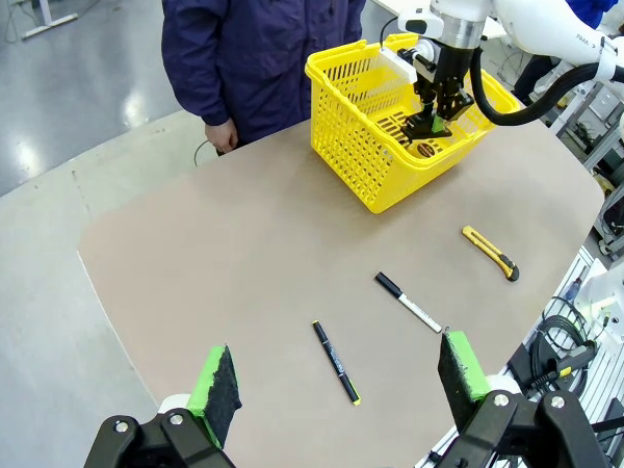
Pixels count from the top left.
Prompt: Say whether the spot at pixel column 280, row 102 sits closer to the lens than the basket at column 355, row 133 does.
Response: no

Prompt: How far is the basket at column 355, row 133 from the spot at pixel column 391, row 293, in cm?
Response: 25.7 centimetres

Prompt: Which one's nearer, the spot at pixel column 391, row 293 or the spot at pixel column 85, row 179?
Response: the spot at pixel column 391, row 293

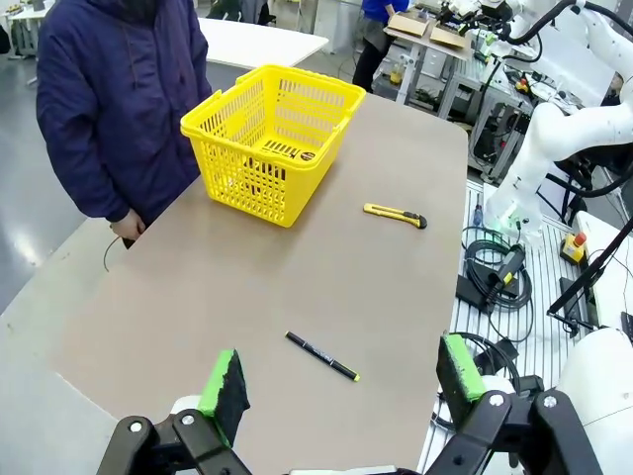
Prompt: How far is the spot at pixel column 424, row 79 from the basket at column 274, row 139, in cm?
Response: 308.3 centimetres

